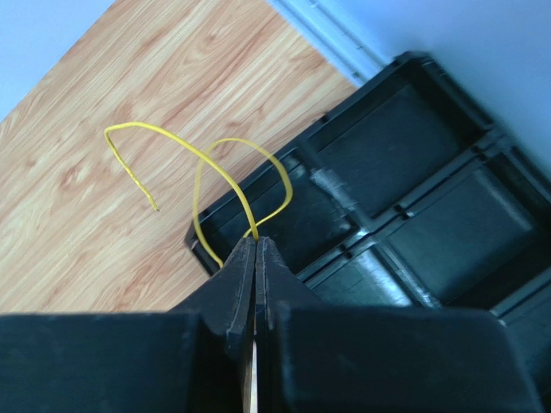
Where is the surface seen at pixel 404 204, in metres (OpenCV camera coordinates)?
(0.119, -0.002, 0.350)

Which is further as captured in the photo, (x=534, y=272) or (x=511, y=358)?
(x=534, y=272)

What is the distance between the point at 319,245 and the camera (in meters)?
0.440

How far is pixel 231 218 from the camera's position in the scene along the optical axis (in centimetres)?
45.1

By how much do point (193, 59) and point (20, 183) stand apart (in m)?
0.312

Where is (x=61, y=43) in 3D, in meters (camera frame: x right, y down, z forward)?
(-0.305, -0.232, 0.506)

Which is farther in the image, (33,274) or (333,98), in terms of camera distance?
(33,274)

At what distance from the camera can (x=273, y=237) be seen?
44.9 centimetres

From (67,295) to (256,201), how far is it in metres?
0.296

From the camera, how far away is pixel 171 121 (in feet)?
1.596

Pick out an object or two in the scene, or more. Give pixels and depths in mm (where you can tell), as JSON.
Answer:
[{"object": "yellow wire", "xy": [237, 140]}, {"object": "divided tray", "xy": [409, 129], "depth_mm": 433}]

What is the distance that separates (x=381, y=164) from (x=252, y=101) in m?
0.178

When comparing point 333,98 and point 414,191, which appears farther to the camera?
point 333,98

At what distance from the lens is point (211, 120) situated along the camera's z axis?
47.8cm

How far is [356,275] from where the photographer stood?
432 millimetres

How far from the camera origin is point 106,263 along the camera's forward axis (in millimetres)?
487

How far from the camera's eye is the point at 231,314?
7.5 centimetres

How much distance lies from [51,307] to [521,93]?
0.605m
